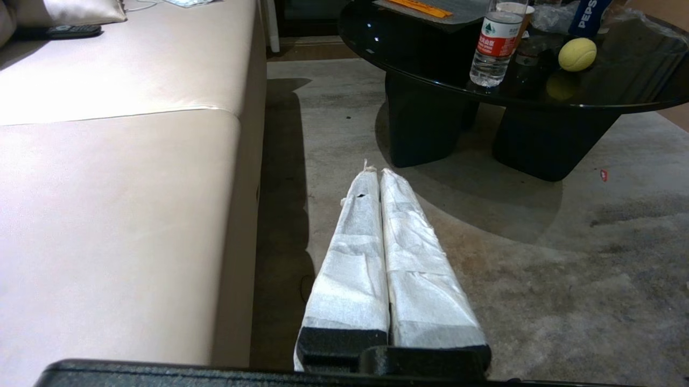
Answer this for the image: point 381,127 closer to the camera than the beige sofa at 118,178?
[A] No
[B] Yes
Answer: [A] No
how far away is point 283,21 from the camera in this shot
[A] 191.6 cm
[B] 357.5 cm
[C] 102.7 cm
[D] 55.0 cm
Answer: [A] 191.6 cm
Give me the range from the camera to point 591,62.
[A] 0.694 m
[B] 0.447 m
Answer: [A] 0.694 m
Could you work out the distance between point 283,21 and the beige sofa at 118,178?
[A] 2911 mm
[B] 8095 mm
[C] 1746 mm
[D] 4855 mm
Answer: [C] 1746 mm
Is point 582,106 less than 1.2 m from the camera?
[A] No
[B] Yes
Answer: [B] Yes
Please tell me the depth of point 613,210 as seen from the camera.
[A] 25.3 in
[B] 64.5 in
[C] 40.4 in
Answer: [C] 40.4 in
